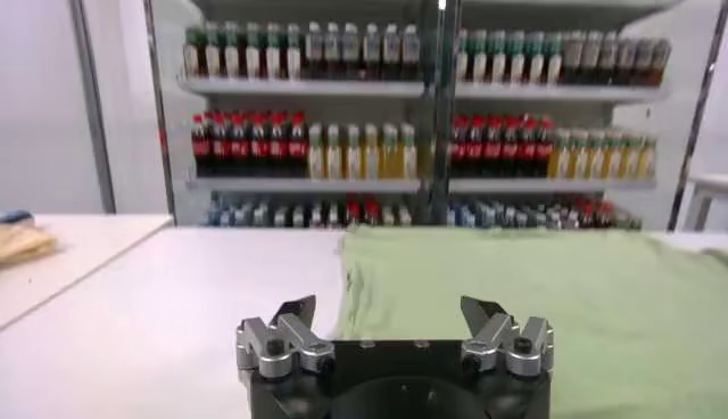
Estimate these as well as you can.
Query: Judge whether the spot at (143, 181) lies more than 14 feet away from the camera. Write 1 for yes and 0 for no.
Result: 0
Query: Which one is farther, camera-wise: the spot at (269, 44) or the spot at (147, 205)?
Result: the spot at (147, 205)
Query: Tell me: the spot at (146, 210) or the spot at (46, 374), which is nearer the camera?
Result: the spot at (46, 374)
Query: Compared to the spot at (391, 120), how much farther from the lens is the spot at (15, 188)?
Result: 2.1 feet
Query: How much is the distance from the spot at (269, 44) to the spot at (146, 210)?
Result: 4.9 feet
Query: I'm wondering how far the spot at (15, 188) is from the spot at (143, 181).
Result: 2.3 feet
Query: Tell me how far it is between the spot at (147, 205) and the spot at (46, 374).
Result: 7.0 feet
